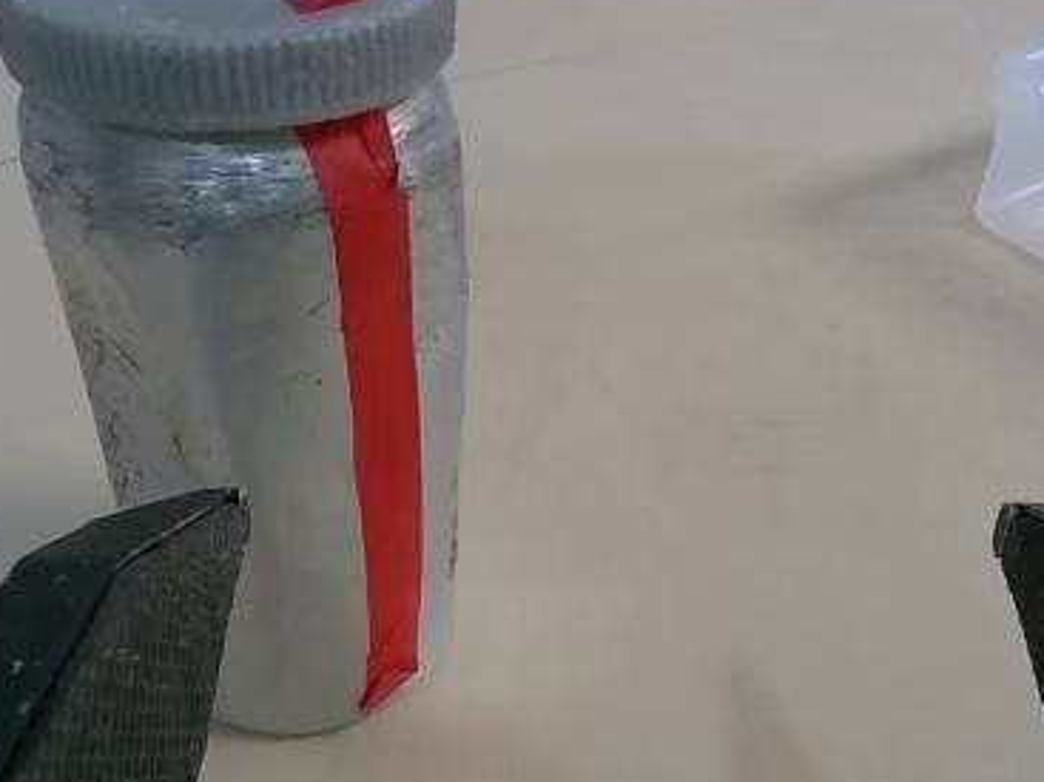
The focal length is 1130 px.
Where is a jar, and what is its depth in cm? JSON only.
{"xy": [243, 140], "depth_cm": 10.4}
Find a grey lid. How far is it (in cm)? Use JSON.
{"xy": [160, 12], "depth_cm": 10.1}
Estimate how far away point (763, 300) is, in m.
0.25
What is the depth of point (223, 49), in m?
0.10
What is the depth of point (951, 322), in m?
0.24
